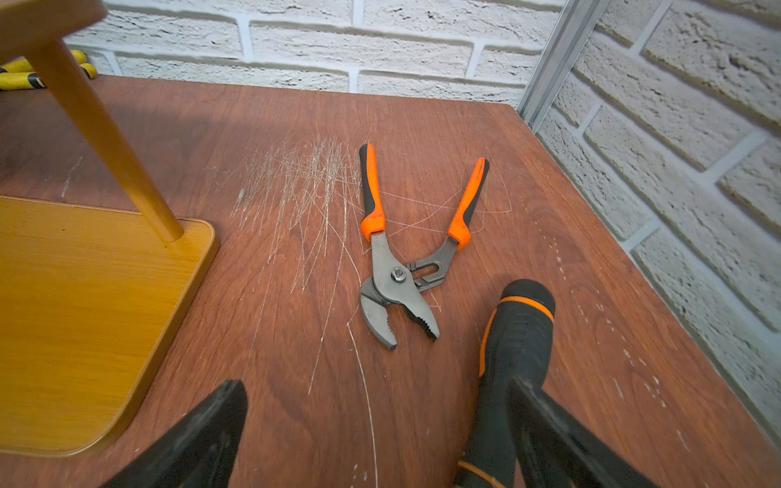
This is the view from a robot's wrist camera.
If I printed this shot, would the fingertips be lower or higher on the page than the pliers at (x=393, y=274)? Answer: lower
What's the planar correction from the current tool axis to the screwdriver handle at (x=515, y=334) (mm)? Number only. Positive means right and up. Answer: (78, -26)
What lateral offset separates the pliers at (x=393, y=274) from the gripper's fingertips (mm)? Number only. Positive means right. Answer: 10
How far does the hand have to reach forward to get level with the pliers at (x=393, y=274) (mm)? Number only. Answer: 94
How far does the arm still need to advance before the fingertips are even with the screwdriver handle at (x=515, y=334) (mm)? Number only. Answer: 54
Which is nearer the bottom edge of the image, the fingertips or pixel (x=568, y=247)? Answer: the fingertips
